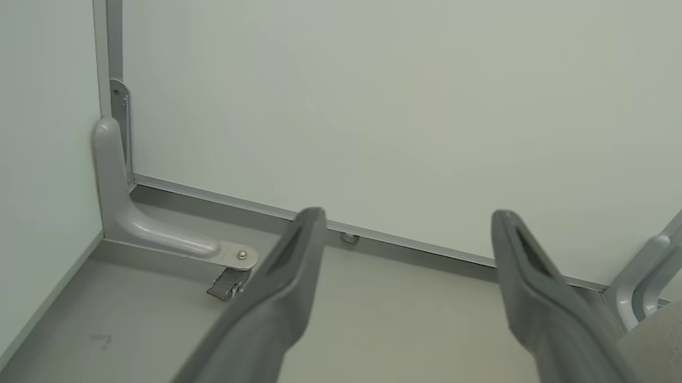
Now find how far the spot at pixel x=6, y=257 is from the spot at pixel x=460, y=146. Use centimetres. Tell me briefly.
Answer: roughly 57.1 cm
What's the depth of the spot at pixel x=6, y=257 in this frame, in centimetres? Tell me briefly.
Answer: It's about 42.1 cm away.
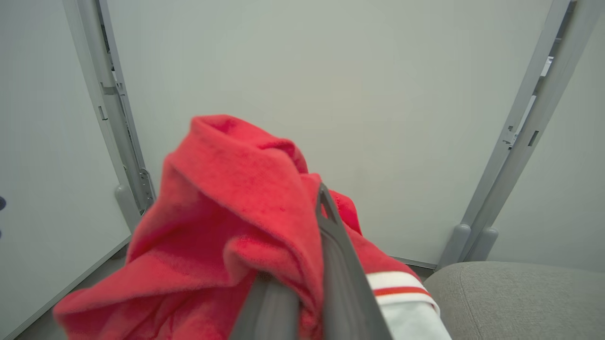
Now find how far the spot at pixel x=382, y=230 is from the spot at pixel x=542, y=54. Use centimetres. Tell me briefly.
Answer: roughly 52.3 cm
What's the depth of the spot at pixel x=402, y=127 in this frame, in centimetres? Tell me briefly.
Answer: It's about 53.4 cm away.
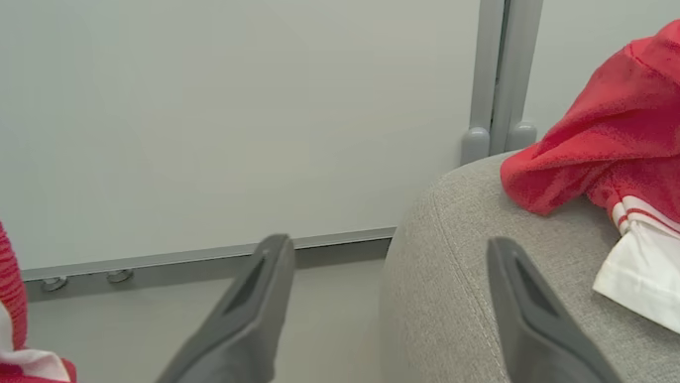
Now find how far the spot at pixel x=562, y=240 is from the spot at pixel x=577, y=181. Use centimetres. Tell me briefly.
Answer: roughly 3.8 cm
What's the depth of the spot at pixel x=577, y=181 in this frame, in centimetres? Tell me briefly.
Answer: It's about 29.1 cm away.
